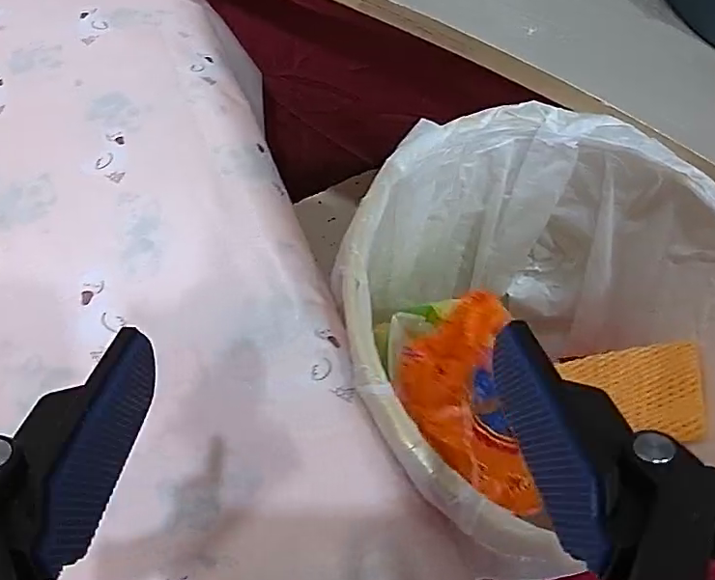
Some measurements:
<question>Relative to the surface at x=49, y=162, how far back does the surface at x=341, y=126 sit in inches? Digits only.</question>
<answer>12.5</answer>
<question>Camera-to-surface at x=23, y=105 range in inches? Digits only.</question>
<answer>11.2</answer>
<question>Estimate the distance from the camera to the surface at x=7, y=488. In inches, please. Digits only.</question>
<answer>2.7</answer>
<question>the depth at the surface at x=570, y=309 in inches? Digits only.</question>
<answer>16.5</answer>
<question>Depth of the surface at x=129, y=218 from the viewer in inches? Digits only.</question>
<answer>10.3</answer>
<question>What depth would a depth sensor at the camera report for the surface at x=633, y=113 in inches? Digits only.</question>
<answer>12.6</answer>
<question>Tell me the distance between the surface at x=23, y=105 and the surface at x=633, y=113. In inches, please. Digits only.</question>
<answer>14.2</answer>
